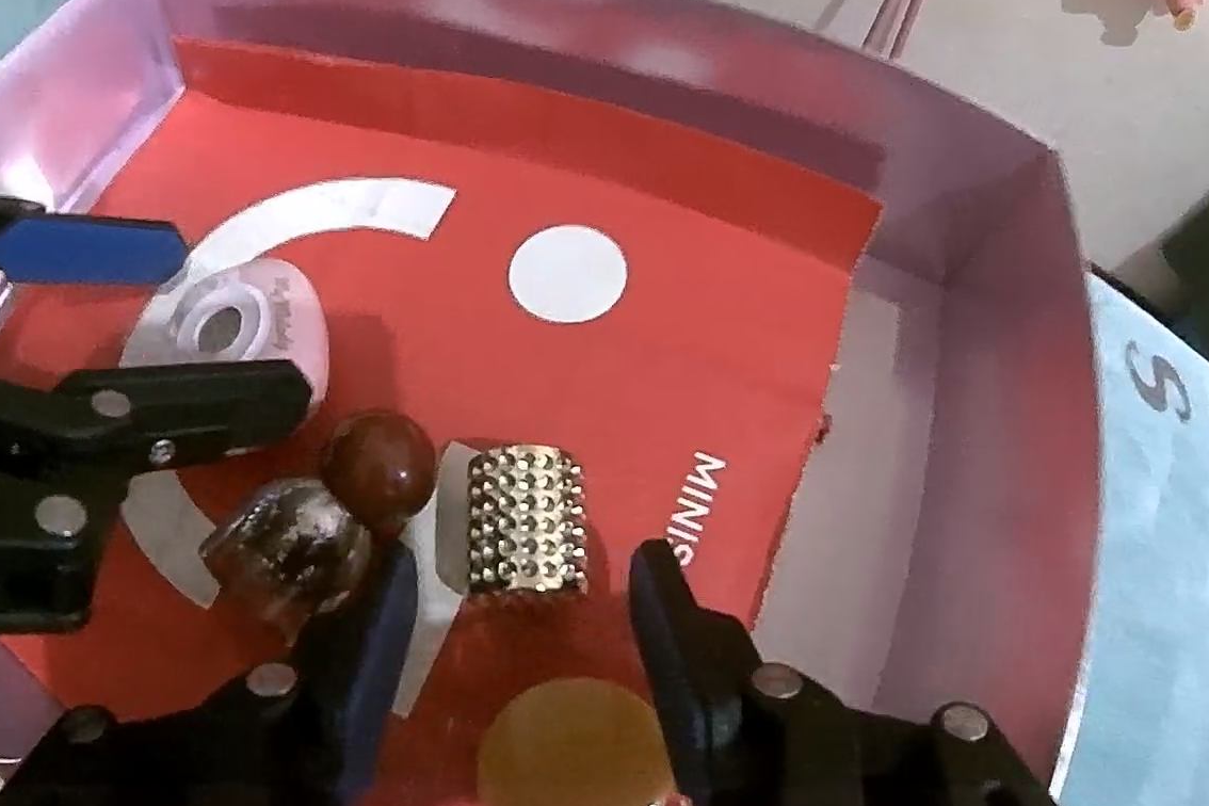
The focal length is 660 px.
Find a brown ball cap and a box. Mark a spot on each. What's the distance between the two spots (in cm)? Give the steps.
Brown ball cap: at (375, 466), depth ≈ 13.6 cm
Box: at (999, 335), depth ≈ 13.0 cm
Gap in the image plane ≈ 15.3 cm
Depth gap = 13.6 - 13.0 = 0.6 cm
Total distance = √(gap in the image plane² + depth gap²) = √(15.3² + 0.6²) = 15.3 cm
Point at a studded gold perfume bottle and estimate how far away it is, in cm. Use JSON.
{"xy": [529, 520], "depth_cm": 12.8}
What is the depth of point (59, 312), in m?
0.18
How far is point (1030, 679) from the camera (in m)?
0.08
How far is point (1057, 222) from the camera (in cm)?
11.1
